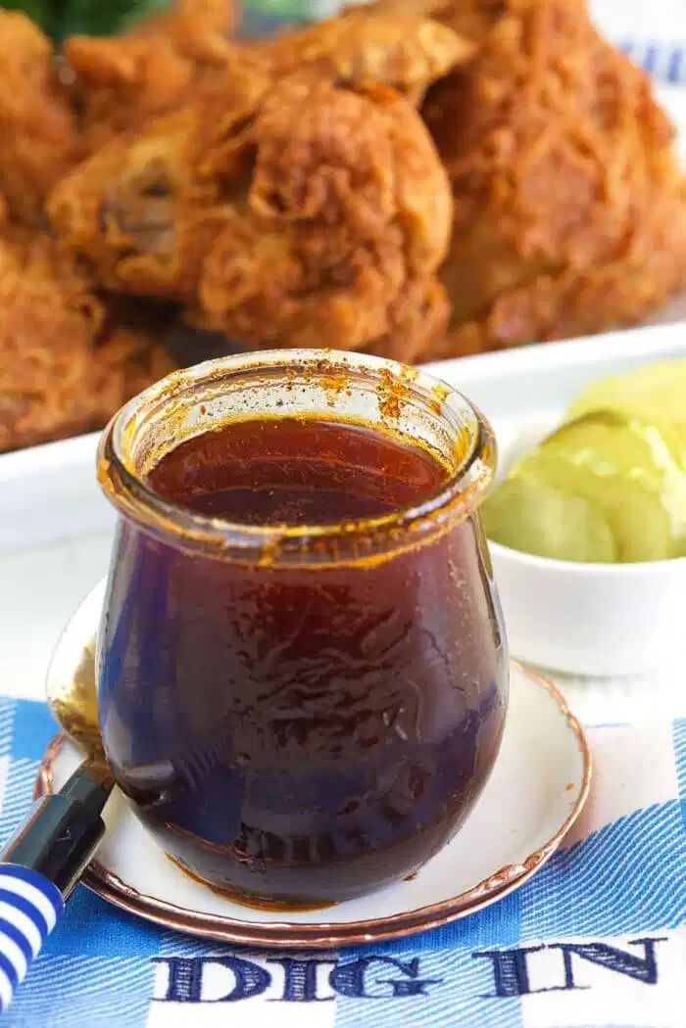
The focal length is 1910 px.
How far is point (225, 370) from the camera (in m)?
0.33
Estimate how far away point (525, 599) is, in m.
0.40
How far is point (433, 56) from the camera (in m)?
0.51
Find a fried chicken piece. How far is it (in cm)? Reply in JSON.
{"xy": [273, 217], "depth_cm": 47.6}
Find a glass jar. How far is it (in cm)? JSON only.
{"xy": [299, 642], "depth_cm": 29.4}
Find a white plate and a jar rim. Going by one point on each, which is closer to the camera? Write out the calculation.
White plate: pixel (396, 910), depth ≈ 32.0 cm
Jar rim: pixel (297, 537), depth ≈ 28.7 cm
Depths: 28.7 < 32.0
Answer: jar rim
